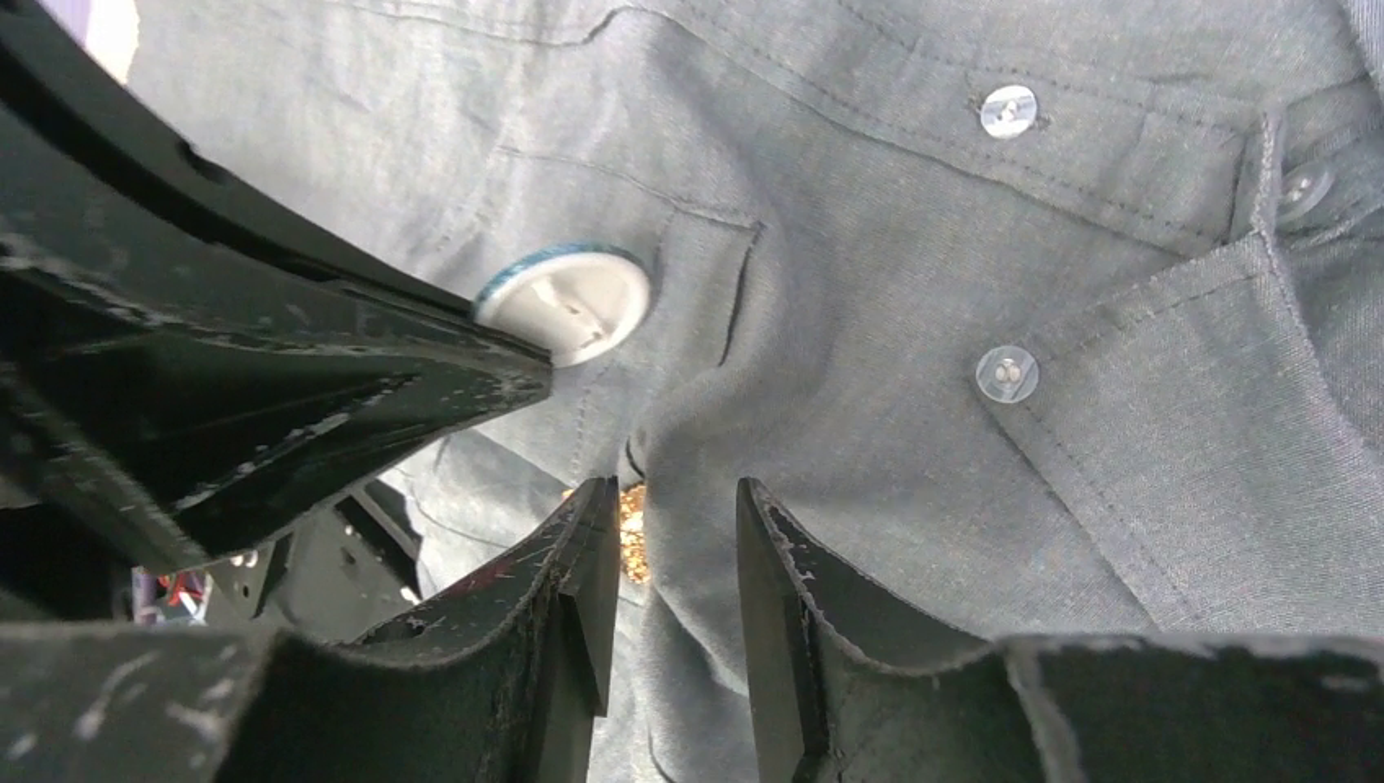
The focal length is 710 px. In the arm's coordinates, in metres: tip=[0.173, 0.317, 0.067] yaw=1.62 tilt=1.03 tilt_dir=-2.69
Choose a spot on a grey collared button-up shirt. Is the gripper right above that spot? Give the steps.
Grey collared button-up shirt: pixel (909, 186)
Spot straight below the gripper: (729, 485)
Offset right in the image ≈ 0.039 m
Offset up in the image ≈ 0.072 m
Image right, in the arm's axes = (cos(yaw), sin(yaw)) = (cos(1.62), sin(1.62)) = (-0.049, 0.999)
Image up, in the arm's axes = (-sin(yaw), cos(yaw)) = (-0.999, -0.049)
Move = offset right * image right + offset up * image up = 0.039 * (-0.049, 0.999) + 0.072 * (-0.999, -0.049) = (-0.074, 0.035) m
Goal = tip + move = (0.173, 0.317) + (-0.074, 0.035) = (0.099, 0.352) m
Distance to move = sqrt((-0.074)^2 + 0.035^2) = 0.082 m
Lined up (within 0.02 m)? 0.082 >= 0.02, so no
